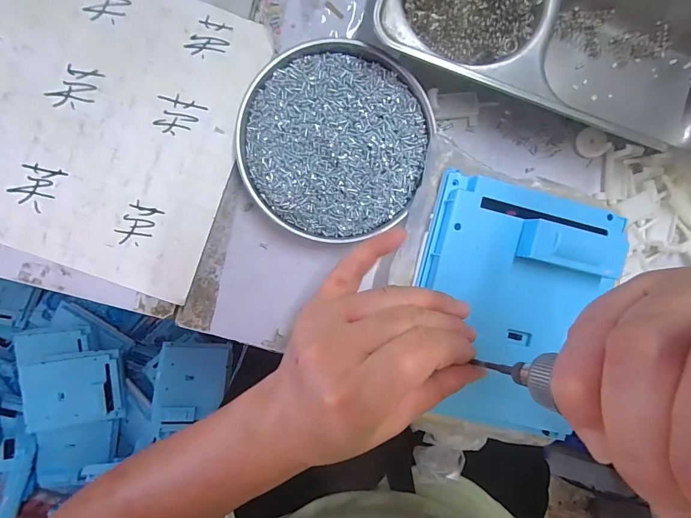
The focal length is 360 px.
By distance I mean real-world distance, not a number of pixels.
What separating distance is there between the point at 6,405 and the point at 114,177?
79.7cm

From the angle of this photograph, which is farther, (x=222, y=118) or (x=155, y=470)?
(x=222, y=118)

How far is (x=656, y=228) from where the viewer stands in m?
0.289

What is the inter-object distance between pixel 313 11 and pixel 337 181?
0.130m

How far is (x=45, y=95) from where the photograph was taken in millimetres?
257

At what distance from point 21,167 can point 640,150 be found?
0.456m

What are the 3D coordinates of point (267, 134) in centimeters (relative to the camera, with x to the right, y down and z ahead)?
(-5.5, -8.8, 25.5)

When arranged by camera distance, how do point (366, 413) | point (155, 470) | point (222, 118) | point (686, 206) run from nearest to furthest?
point (366, 413), point (155, 470), point (222, 118), point (686, 206)

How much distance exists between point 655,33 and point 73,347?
3.076 feet

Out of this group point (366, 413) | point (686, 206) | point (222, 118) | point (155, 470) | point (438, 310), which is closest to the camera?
point (366, 413)

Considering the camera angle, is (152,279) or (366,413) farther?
(152,279)

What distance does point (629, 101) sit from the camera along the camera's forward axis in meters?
0.283

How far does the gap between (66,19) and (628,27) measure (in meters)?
0.411

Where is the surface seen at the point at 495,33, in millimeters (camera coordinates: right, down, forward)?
(102, -153, 245)

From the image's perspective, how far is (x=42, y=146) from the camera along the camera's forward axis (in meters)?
0.258

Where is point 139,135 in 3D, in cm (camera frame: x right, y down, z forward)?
(-14.9, -8.9, 26.1)

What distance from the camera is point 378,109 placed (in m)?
0.258

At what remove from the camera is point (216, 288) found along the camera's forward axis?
280 millimetres

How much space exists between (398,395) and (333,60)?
8.80 inches

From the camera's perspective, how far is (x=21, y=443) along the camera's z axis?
663 millimetres

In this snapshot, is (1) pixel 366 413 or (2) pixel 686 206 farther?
(2) pixel 686 206

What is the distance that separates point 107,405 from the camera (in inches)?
26.22

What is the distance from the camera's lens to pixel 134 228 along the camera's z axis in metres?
0.263
